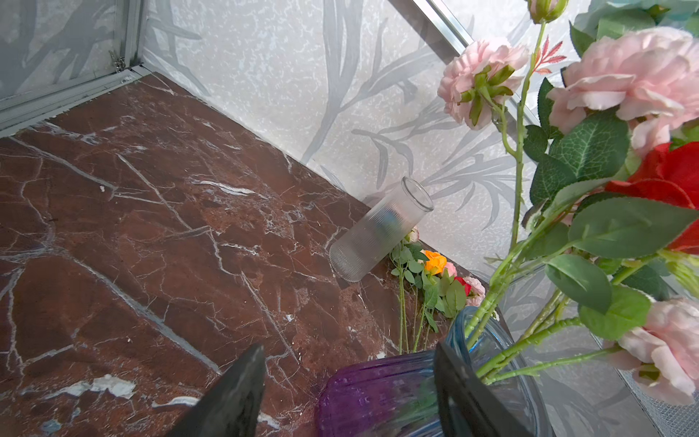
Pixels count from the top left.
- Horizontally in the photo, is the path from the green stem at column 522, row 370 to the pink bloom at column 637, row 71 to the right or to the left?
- right
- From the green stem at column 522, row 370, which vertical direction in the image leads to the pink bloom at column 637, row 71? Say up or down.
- up
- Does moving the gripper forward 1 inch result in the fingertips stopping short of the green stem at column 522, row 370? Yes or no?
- yes
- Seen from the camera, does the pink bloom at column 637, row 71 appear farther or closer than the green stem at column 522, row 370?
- closer
